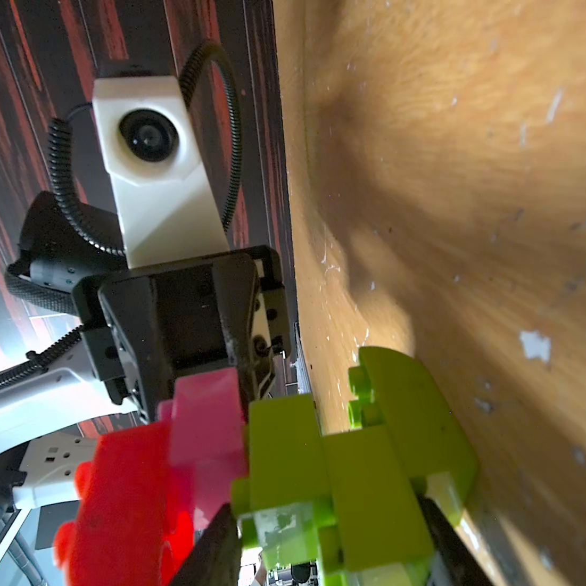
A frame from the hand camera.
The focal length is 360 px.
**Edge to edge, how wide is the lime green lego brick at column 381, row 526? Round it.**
Around 2 cm across.

